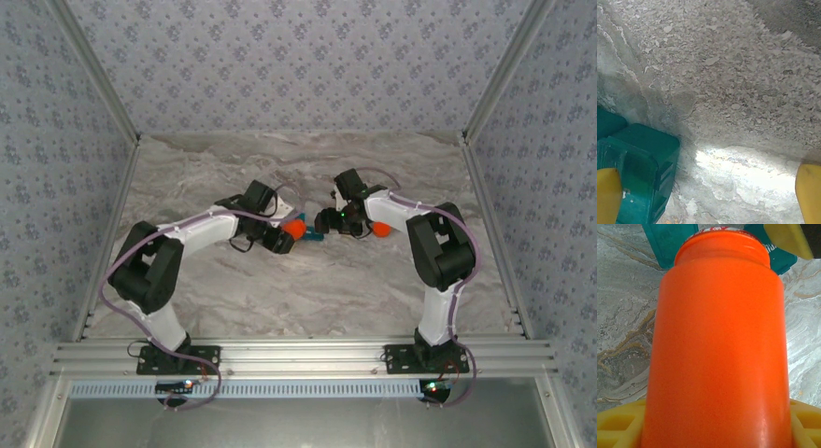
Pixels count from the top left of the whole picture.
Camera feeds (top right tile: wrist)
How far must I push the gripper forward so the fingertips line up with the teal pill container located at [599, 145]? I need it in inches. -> 0.3 in along the approach axis.
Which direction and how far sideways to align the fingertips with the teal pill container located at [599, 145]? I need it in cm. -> Best guess: 4.3 cm left.
